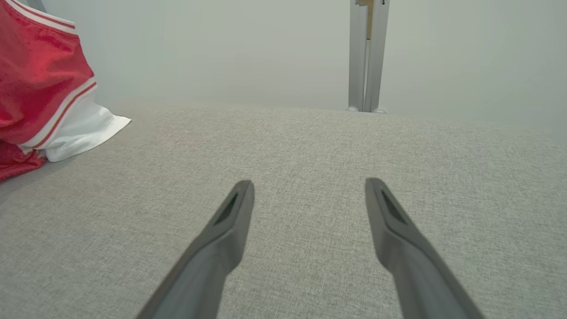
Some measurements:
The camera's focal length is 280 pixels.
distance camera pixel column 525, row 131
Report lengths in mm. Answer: 314 millimetres.
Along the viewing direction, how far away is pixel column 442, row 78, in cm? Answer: 58.1 centimetres.
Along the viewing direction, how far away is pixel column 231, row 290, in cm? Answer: 18.2 centimetres.
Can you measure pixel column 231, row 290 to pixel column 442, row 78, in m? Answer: 0.608 metres.
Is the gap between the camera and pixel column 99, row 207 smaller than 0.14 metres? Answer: No.
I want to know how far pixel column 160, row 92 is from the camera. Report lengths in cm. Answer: 91.2 centimetres.
